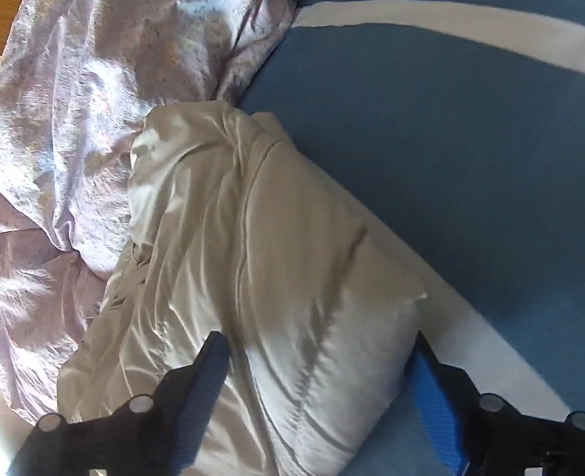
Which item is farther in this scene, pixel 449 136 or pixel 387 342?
pixel 449 136

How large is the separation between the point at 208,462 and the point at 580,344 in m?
0.138

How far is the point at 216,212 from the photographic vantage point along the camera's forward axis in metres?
0.132

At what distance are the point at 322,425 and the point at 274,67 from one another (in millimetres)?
299

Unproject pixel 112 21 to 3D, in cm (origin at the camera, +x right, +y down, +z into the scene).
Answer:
(-16.8, -19.9, 23.0)

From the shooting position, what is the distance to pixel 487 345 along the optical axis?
0.095 meters

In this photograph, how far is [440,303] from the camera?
0.375 ft

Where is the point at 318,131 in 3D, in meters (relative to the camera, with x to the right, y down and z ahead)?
(0.016, -0.068, 0.206)

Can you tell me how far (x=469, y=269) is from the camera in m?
0.109

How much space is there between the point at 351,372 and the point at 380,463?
55 mm

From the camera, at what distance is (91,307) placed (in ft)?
1.251

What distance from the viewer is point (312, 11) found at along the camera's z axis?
0.884 ft

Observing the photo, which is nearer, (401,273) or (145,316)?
(401,273)

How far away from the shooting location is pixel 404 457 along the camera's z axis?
10.4cm

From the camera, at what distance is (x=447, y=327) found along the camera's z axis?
0.359 feet

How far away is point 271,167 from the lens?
0.421 feet

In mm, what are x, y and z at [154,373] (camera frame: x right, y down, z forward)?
(-61, 58, 129)

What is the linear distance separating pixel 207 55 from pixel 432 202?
26.9 centimetres

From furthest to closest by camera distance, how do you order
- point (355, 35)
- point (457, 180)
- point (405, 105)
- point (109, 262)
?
point (109, 262) > point (355, 35) > point (405, 105) > point (457, 180)

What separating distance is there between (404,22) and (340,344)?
0.186m

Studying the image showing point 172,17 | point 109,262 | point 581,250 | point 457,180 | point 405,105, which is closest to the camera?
point 581,250

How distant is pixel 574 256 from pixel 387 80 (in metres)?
0.133

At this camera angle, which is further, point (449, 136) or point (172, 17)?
point (172, 17)
